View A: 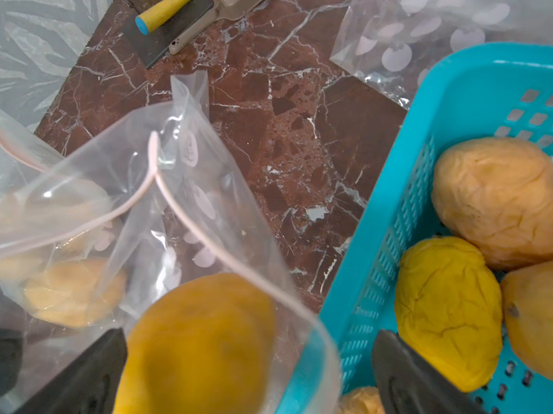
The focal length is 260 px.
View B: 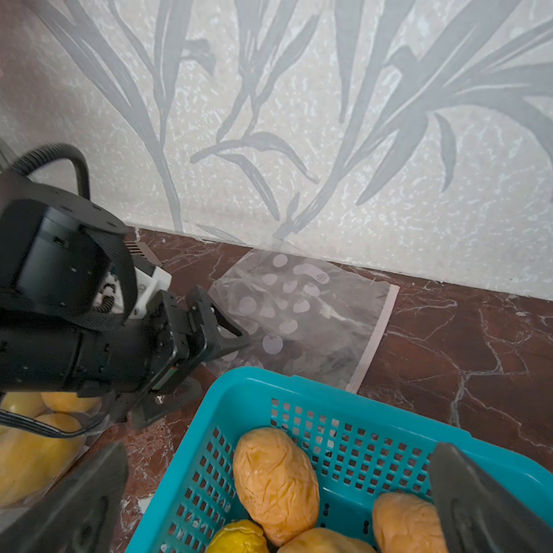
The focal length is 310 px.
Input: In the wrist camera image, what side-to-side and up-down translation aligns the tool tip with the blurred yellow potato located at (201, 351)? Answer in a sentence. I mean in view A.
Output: Correction is 0.018 m left and 0.008 m down.
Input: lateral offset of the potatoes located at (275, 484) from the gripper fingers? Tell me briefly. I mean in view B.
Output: Just about 0.002 m left.
